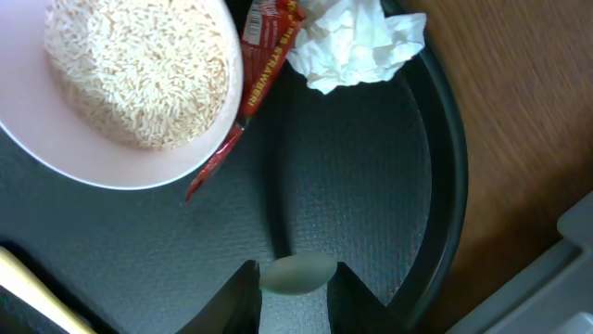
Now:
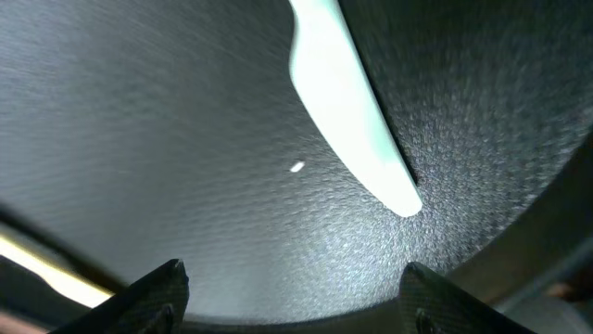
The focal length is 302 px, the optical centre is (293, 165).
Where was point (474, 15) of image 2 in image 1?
[374, 205]
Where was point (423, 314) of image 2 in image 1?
on the gripper
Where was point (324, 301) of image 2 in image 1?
out of view
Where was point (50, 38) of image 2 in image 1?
[165, 187]
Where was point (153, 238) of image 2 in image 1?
[176, 311]
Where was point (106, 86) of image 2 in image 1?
[187, 214]
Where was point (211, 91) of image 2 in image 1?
[250, 223]
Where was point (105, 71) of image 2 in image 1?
[190, 207]
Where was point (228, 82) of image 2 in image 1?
[260, 220]
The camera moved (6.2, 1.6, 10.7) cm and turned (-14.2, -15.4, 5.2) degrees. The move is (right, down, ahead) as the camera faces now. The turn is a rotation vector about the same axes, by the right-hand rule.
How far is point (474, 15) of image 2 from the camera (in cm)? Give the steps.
Match in image 1: (374, 205)
Lens distortion: small
Without the rotation = (374, 205) rotated by (14.2, 15.4, -5.2) degrees = (471, 117)
Disparity in y = 117 - 15 = 102 px
Pixels from centre = 117 - 165 = -48 px
Depth = (focal length * move down - pixels from centre * move ahead) / disparity = (302 * 1.6 - (-48) * 10.7) / 102 = (483.2 - (-513.6)) / 102 = 996.8 / 102 = 9.8 cm
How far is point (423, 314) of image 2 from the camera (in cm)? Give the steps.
Match in image 1: it moves with the camera, so can't triangulate
Depth by eye ~ 8.0 cm
